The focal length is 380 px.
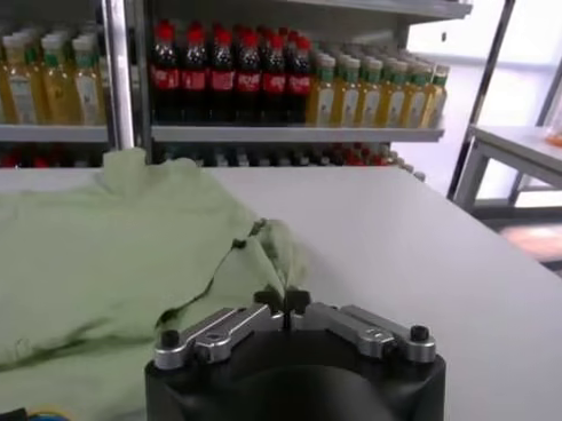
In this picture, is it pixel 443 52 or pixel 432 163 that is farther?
pixel 432 163

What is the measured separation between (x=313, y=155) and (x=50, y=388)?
1.162 metres

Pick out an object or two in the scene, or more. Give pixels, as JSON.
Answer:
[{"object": "green cloth", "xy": [269, 257]}]

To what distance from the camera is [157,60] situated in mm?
925

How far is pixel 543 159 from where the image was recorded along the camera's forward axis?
0.836m

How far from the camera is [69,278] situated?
320 millimetres

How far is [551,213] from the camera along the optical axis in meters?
2.443

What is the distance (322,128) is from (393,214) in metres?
0.634

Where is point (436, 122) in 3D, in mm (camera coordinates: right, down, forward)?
(486, -273, 1196)

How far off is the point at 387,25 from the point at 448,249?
3.971 ft

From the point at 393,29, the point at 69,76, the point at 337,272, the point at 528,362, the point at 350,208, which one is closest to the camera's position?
the point at 528,362

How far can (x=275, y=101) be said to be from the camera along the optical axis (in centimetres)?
104.3

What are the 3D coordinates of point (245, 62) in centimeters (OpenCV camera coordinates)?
(-9.2, -38.3, 98.3)

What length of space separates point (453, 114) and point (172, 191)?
167.8cm

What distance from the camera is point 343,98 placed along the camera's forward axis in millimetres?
1082

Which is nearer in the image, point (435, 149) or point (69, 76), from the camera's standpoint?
point (69, 76)

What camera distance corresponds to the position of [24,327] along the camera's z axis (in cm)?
26.7

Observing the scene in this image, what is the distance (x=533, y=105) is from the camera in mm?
2004
